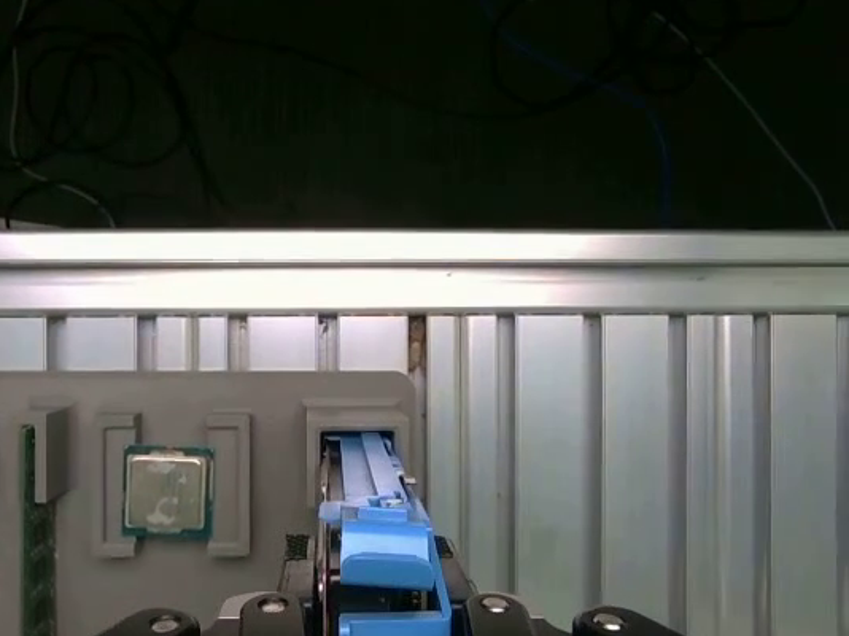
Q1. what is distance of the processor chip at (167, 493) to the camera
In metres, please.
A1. 0.256 metres

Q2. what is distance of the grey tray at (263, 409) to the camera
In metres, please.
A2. 0.269 metres

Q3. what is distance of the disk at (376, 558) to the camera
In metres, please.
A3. 0.119 metres

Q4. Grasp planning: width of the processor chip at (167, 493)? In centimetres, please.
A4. 3.6 centimetres

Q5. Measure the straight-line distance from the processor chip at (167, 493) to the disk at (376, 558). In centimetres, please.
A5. 15.9 centimetres

